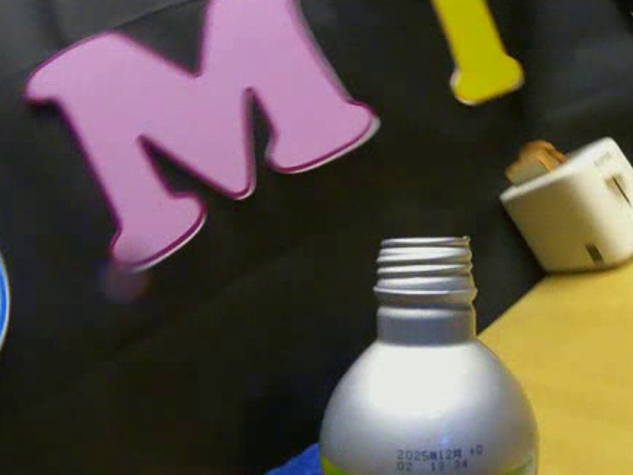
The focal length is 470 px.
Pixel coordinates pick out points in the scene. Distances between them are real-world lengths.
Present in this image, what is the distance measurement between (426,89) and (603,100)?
292mm

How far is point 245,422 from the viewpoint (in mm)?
452

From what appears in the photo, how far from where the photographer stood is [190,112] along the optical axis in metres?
0.467

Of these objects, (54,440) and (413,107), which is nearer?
(54,440)

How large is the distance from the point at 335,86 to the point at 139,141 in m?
0.226

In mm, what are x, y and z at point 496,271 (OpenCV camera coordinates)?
(223, 47, 546)

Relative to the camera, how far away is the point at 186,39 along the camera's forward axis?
0.476 m

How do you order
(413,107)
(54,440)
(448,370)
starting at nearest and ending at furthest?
(448,370), (54,440), (413,107)

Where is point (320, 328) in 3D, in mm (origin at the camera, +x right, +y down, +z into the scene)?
(3, 108, 482)

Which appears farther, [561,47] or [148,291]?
[561,47]

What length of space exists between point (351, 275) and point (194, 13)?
0.399 metres

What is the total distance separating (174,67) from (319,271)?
305 mm

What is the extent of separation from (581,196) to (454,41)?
1.006 ft

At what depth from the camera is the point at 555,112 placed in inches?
24.57

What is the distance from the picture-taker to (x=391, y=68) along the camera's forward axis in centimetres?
53.8

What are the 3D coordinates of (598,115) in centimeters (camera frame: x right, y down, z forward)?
(41.4, -22.6, 58.8)

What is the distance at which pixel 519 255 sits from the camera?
55.5cm

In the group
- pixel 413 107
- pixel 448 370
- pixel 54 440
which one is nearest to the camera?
pixel 448 370

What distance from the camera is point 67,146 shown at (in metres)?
0.437

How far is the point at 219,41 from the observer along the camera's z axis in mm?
484

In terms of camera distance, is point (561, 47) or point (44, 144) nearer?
point (44, 144)

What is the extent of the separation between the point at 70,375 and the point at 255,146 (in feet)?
1.090

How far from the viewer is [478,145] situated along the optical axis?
0.557 metres
